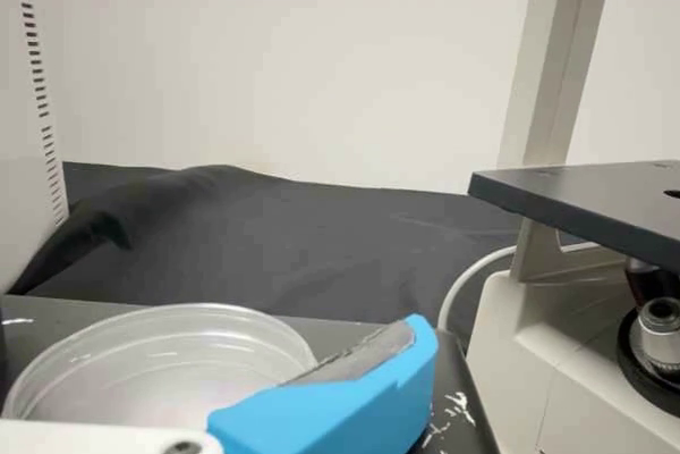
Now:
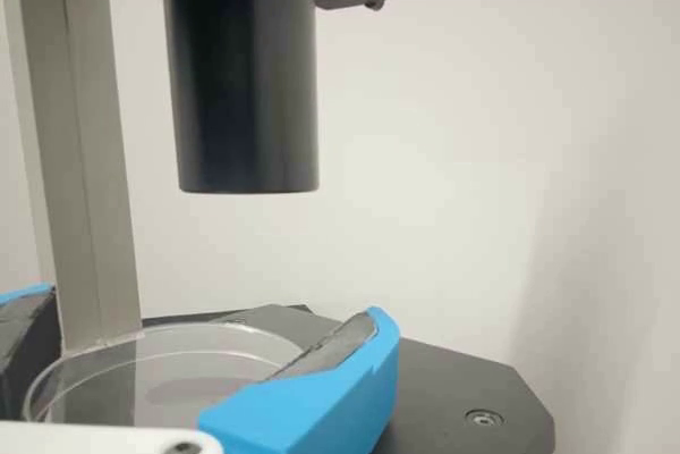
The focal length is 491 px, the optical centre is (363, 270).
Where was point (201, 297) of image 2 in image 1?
[461, 159]
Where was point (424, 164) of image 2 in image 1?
out of view
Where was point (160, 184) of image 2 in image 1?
[450, 39]
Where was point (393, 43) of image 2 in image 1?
out of view
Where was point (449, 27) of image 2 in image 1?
out of view
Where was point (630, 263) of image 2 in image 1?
out of view
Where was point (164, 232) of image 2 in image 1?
[442, 89]
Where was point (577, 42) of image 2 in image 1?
out of view
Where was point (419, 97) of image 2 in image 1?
out of view
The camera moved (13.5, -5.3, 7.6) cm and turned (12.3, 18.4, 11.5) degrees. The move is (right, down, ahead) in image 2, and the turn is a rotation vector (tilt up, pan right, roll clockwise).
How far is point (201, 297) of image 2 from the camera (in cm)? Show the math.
Same point in image 1: (461, 159)
Lens distortion: small
Corrected for the turn = (461, 159) rotated by (-12.3, -18.4, -11.5) degrees = (289, 266)
Disparity in x = 289 - 201 = 88 px
Pixels from centre = 289 - 363 = -74 px
Depth = (focal length * move right - pixels from centre * move ahead) / disparity = (491 * 13.5 - (-74) * 7.6) / 88 = (6628.5 - (-562.4)) / 88 = 7190.9 / 88 = 81.7 cm
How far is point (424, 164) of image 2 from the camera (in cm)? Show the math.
Same point in image 1: out of view, so can't triangulate
Depth by eye: about 68.3 cm
